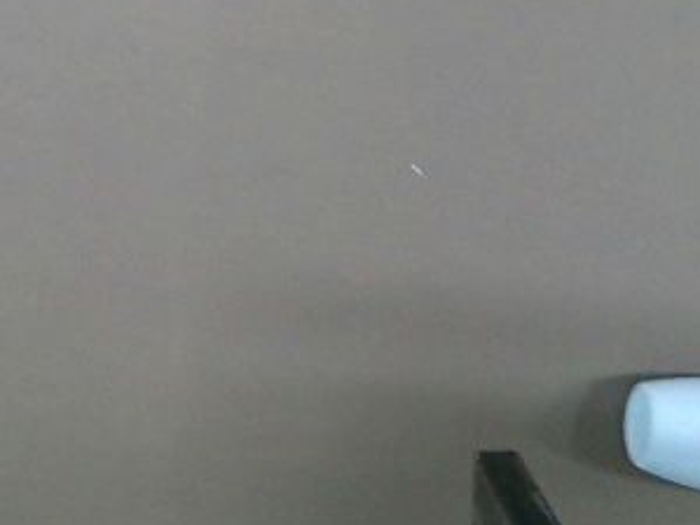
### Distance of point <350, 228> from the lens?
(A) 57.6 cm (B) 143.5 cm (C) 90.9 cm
A

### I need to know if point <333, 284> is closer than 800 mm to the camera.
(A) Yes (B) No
A

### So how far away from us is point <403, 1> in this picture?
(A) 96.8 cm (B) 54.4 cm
B

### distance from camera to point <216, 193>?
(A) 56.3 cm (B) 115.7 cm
A

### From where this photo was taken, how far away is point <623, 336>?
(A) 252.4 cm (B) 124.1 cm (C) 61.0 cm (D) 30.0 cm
C

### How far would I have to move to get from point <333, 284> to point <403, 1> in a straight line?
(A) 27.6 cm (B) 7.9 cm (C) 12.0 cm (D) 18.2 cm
D

